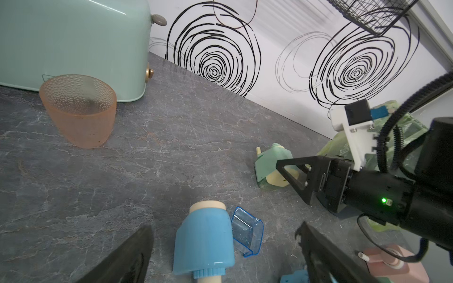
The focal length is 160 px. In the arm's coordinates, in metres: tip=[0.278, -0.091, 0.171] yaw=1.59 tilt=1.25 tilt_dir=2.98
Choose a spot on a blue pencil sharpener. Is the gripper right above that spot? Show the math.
Blue pencil sharpener: pixel (203, 239)
Where the gripper would land: (163, 266)
Error right in the picture ~ 0.020 m
Error up in the picture ~ 0.016 m
Picture right, in the arm's axes = (cos(yaw), sin(yaw)) = (cos(1.59), sin(1.59)) = (-0.019, 1.000)
Picture up, in the arm's axes = (-sin(yaw), cos(yaw)) = (-1.000, -0.019)
Move = error right * picture right + error up * picture up = 0.020 * (-0.019, 1.000) + 0.016 * (-1.000, -0.019) = (-0.016, 0.020) m
Target = tip + move = (0.278, -0.091) + (-0.016, 0.020) = (0.262, -0.071) m
Length of the move = sqrt((-0.016)**2 + 0.020**2) = 0.026 m
Lined up (within 0.02 m)? 0.026 >= 0.02, so no
